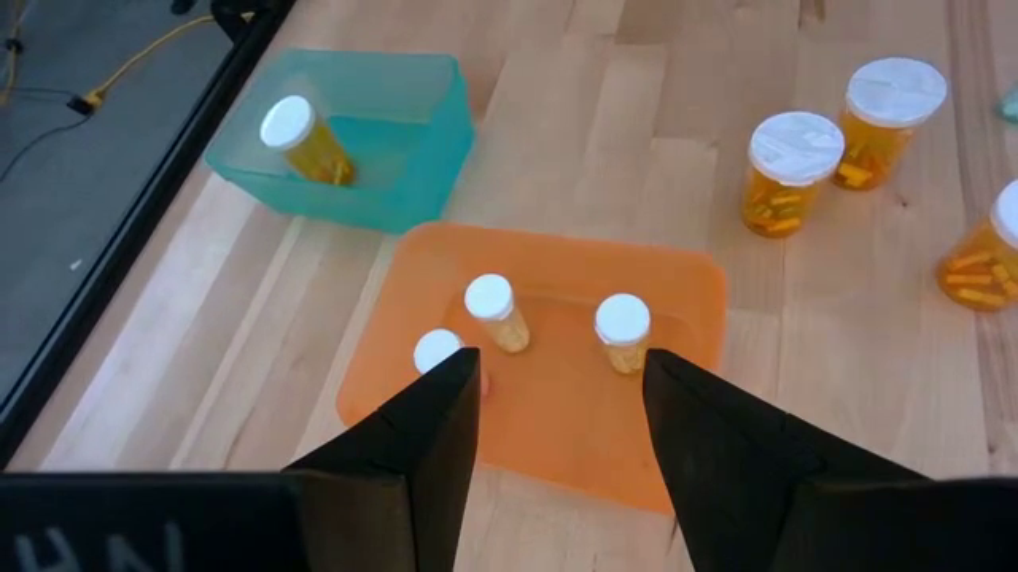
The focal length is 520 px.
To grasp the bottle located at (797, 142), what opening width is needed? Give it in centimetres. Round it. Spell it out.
Four centimetres.
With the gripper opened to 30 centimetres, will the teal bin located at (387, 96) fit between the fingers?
Yes.
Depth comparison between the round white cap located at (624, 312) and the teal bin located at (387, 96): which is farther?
The teal bin.
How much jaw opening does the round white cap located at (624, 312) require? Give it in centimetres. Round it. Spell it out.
Three centimetres.
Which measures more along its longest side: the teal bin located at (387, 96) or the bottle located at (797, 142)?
The teal bin.
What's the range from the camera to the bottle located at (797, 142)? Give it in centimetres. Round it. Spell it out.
Twenty-eight centimetres.
